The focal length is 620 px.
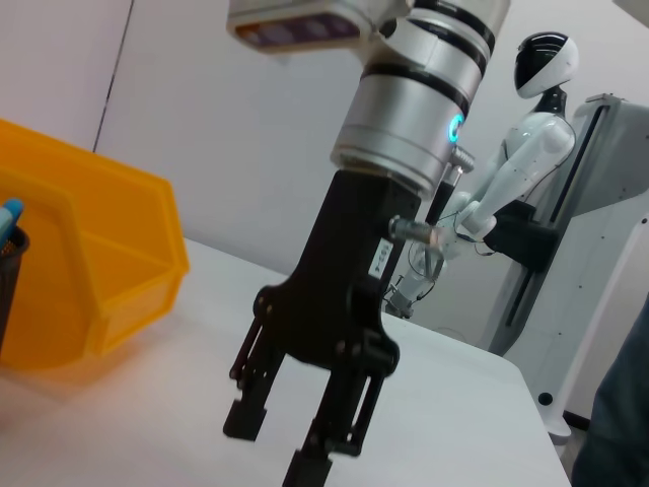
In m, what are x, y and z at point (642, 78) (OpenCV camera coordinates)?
(1.158, -0.598, 2.224)

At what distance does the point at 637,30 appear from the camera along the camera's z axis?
7.224 ft

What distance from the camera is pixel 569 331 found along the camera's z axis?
1.919 meters

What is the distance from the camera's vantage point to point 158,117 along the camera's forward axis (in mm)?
805

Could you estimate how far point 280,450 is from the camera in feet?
1.273

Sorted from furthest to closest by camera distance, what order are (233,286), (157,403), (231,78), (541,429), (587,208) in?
(587,208)
(231,78)
(233,286)
(541,429)
(157,403)

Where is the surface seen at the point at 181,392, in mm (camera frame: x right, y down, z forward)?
(-93, 99, 421)

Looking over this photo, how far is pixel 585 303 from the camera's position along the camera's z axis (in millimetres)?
1893

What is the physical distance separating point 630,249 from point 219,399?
69.01 inches

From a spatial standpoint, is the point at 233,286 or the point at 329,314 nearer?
the point at 329,314

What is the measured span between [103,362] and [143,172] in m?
0.144

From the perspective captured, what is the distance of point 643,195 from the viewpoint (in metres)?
1.816

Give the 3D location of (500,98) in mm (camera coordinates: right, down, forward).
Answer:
(676, -545, 2302)

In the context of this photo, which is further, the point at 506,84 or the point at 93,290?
the point at 506,84

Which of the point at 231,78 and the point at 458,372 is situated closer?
the point at 458,372

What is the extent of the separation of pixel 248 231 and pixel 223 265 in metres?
0.093

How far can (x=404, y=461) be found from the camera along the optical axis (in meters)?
0.430

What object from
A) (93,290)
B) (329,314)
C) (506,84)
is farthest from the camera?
(506,84)

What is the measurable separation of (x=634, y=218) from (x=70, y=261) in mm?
1824

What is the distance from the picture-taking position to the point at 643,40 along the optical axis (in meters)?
2.204

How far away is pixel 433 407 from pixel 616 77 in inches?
82.26

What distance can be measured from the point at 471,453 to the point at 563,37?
173.7 centimetres

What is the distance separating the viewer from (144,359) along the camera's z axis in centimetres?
44.9
